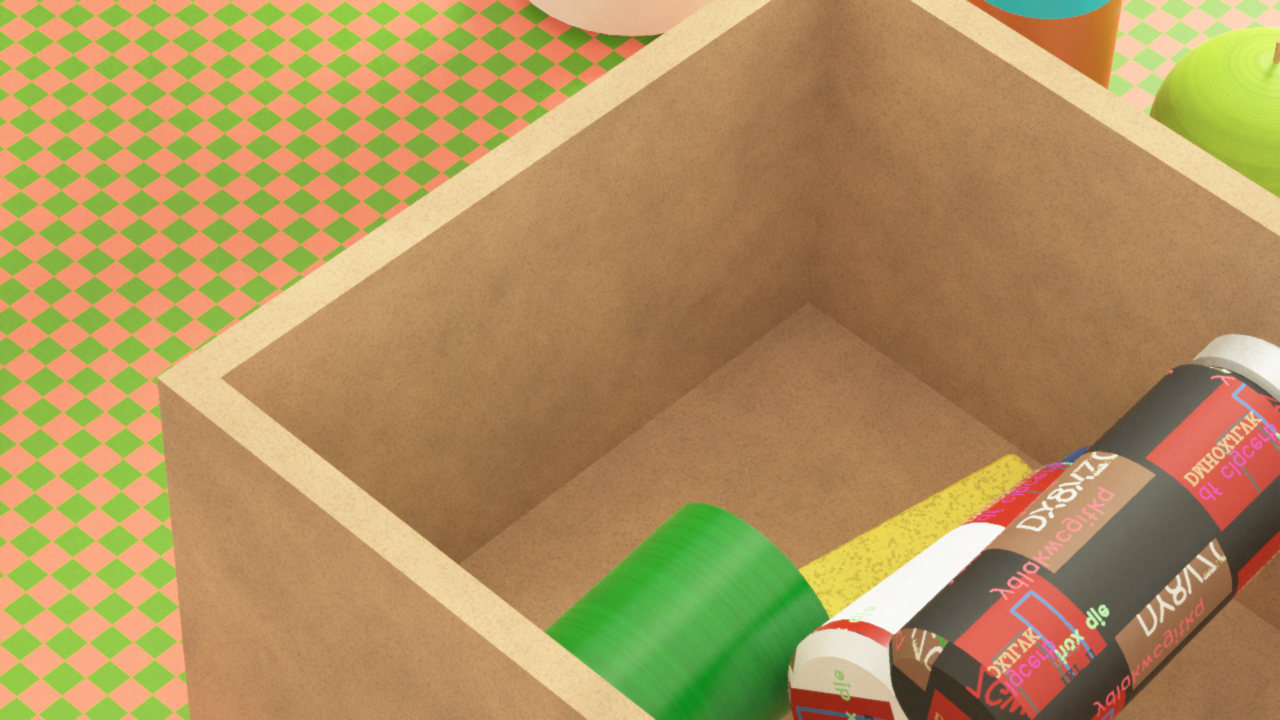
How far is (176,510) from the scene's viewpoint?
1.176 m

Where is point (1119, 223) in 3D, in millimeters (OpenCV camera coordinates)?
(155, -44, 1243)

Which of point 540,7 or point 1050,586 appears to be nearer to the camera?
point 1050,586

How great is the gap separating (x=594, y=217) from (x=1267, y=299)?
0.218 metres

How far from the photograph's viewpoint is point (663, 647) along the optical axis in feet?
3.804

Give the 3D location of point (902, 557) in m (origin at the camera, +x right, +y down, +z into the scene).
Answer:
(0.087, 0.065, 1.264)

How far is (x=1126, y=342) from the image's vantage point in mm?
1273

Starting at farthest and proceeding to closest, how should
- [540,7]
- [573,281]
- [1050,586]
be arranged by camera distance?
[540,7] > [573,281] > [1050,586]

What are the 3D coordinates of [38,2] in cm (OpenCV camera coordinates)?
(-23.6, -14.0, 150.1)

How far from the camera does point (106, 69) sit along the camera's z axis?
1476mm

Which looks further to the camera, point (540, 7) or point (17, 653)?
point (540, 7)

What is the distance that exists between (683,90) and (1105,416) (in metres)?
0.188

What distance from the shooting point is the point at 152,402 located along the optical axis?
1.359m

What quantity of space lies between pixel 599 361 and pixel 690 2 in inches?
9.16

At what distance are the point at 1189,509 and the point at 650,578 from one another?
0.172 metres

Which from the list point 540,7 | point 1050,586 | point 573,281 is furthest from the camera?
point 540,7

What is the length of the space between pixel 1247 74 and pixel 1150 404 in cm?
28.2

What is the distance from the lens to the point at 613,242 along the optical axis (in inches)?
49.87

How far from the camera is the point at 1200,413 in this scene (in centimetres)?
112.1

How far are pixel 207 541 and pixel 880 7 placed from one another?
29.1 centimetres

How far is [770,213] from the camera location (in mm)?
1337

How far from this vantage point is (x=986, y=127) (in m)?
1.266
